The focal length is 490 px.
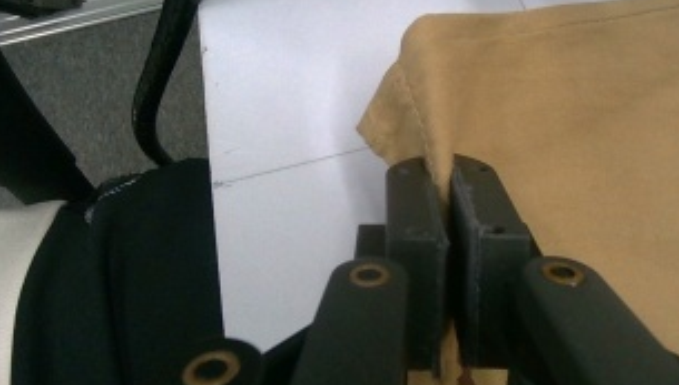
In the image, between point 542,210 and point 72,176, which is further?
point 72,176

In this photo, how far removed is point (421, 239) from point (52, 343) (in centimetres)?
18.7

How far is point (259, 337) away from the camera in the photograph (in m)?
0.12

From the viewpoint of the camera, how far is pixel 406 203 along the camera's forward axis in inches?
3.44

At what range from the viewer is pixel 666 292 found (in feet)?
0.30

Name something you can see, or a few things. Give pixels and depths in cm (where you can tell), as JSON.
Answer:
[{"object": "trousers", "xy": [675, 125], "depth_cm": 11.4}, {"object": "black cable", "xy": [170, 45]}]

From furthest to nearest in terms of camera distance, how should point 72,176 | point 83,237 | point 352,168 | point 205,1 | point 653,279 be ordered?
point 72,176 > point 83,237 > point 205,1 > point 352,168 > point 653,279

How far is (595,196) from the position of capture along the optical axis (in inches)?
4.19

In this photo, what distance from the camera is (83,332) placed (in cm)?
20.6

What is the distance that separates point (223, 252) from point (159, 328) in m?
0.09

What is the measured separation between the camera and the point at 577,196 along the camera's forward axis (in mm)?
107

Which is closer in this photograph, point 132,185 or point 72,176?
point 132,185

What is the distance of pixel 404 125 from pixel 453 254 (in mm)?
46

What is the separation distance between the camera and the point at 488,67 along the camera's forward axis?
0.13 meters

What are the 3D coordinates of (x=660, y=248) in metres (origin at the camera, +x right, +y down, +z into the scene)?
(0.068, 0.012, 0.096)

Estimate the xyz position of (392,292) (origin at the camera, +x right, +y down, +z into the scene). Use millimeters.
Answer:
(8, 14, 67)

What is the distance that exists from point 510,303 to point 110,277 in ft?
0.63

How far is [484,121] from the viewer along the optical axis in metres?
0.12
